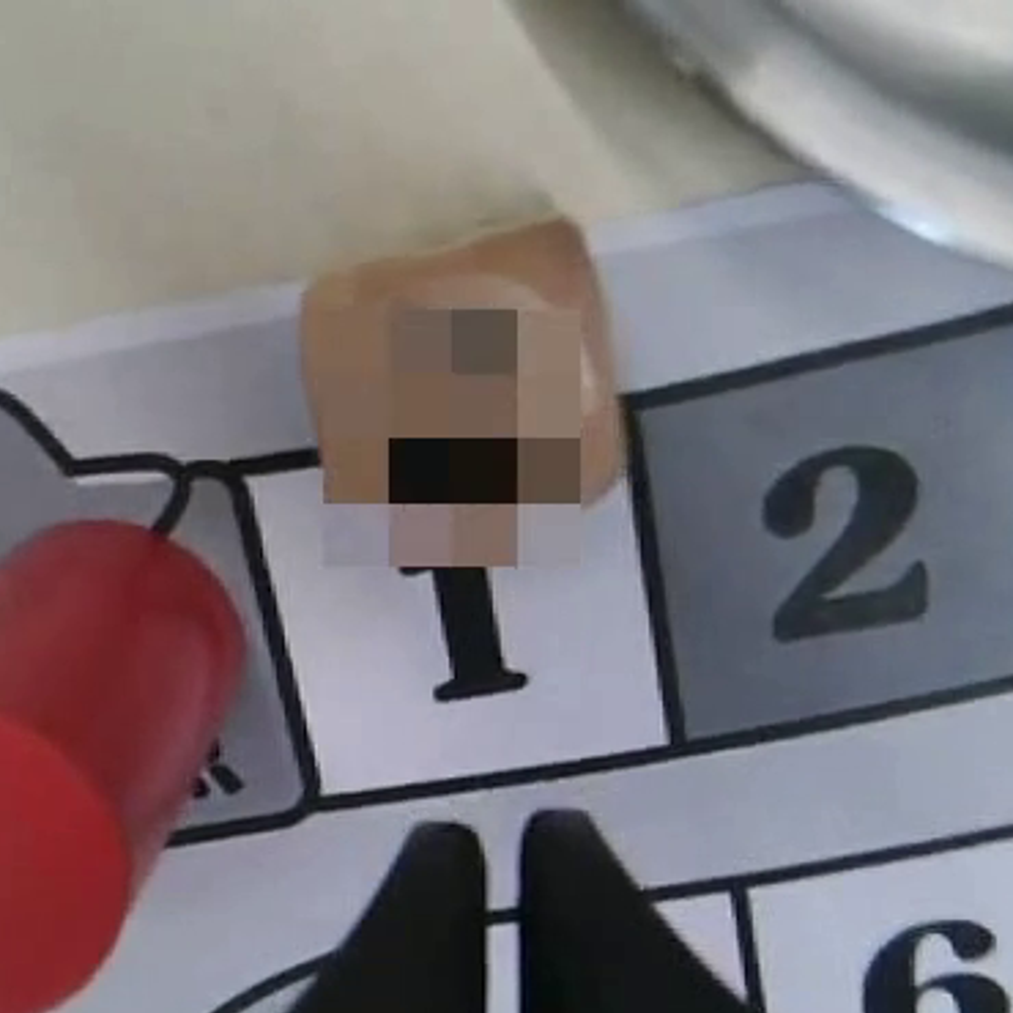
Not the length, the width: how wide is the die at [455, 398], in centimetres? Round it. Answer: 3cm
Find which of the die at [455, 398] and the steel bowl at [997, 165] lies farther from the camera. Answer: The die
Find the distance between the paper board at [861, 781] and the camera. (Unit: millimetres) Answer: 173mm
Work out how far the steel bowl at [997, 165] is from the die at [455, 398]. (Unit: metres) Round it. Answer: 0.05m
